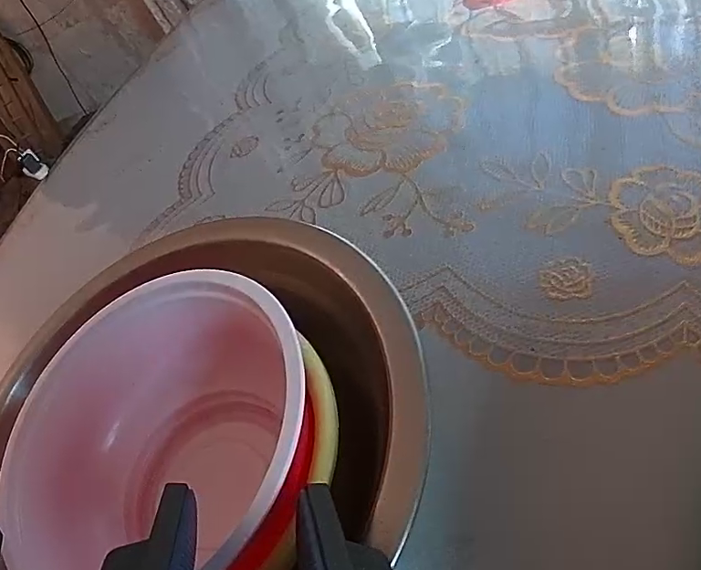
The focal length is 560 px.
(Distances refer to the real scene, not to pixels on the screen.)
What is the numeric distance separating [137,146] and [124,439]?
29.6 cm

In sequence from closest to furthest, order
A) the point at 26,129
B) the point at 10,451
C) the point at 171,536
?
the point at 171,536 → the point at 10,451 → the point at 26,129

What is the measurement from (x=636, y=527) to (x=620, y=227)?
0.115 metres

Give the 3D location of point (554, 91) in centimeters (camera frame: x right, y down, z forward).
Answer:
(11.1, -10.3, 27.3)

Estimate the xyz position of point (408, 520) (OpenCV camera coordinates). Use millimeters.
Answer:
(14, 49, 111)

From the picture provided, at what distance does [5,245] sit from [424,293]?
375mm

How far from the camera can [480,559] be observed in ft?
0.481

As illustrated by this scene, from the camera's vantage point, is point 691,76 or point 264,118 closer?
point 691,76

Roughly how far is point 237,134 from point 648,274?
26.9 cm

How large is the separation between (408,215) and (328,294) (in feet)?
0.315

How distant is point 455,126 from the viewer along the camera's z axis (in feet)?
0.921

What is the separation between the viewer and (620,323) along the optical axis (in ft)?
0.588

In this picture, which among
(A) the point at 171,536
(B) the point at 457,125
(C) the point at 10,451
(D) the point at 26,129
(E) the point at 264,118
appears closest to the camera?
(A) the point at 171,536

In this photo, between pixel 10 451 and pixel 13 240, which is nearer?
pixel 10 451

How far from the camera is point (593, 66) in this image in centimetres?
27.6

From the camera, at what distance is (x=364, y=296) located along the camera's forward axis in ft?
0.509

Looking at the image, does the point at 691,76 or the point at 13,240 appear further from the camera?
the point at 13,240

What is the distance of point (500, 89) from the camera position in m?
0.289

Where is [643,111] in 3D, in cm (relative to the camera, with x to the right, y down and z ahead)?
(14.6, -8.7, 24.1)

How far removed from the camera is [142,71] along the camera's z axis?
0.548 meters

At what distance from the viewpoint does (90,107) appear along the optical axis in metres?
1.635

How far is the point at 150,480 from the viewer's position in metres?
0.188

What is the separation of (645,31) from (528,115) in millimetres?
117
